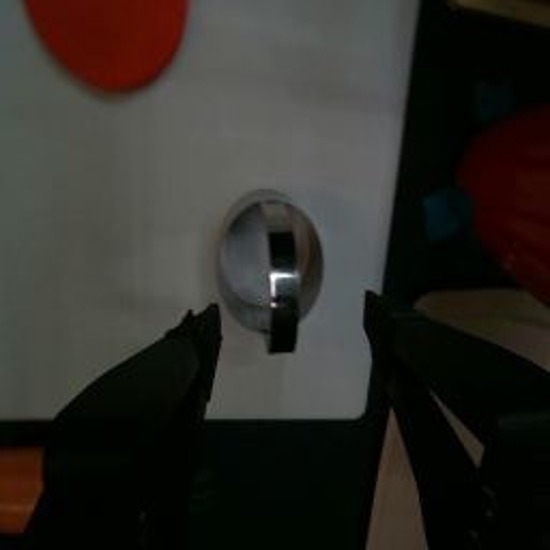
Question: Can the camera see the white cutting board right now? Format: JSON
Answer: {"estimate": true}

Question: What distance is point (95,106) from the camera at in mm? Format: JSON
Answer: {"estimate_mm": 188}

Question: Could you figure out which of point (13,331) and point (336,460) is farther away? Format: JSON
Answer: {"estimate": "point (336,460)"}

